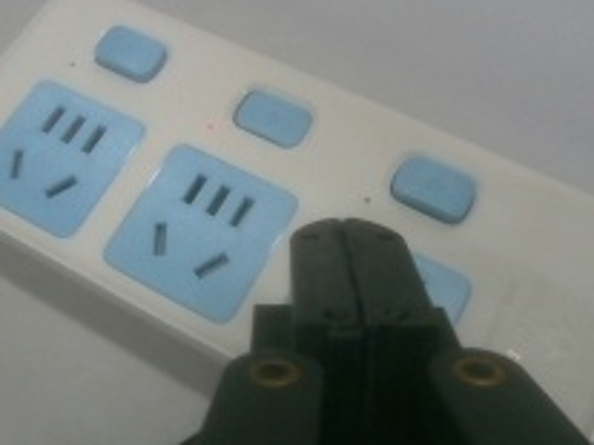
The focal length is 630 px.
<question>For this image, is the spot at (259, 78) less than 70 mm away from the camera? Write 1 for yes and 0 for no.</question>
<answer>0</answer>
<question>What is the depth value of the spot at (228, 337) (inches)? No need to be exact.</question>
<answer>The camera is 5 in from the spot at (228, 337).</answer>
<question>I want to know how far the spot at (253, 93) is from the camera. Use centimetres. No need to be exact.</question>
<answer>Close to 15 cm.</answer>
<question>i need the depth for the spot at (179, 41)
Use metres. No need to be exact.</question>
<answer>That's 0.16 m.</answer>
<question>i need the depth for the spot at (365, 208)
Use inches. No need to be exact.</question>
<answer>It's about 6 in away.</answer>
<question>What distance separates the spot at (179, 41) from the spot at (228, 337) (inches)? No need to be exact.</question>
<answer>Around 3 in.</answer>
